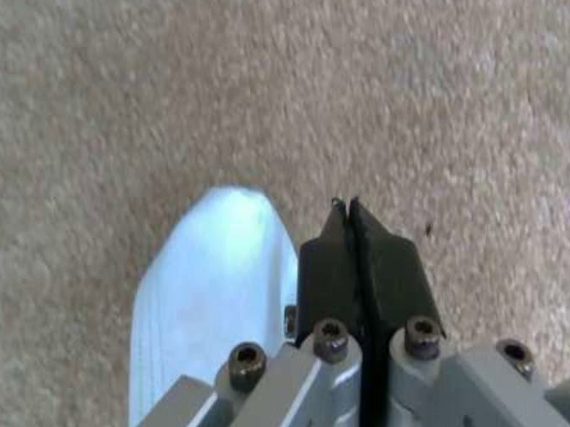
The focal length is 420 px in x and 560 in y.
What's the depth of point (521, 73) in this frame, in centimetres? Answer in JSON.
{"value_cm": 17.1}

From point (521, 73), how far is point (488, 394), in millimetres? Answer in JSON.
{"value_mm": 139}

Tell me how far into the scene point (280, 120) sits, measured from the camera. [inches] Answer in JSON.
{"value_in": 6.2}

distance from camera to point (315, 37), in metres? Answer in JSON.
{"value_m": 0.162}

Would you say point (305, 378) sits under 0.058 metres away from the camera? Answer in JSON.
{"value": false}

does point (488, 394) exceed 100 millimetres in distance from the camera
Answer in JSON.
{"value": false}

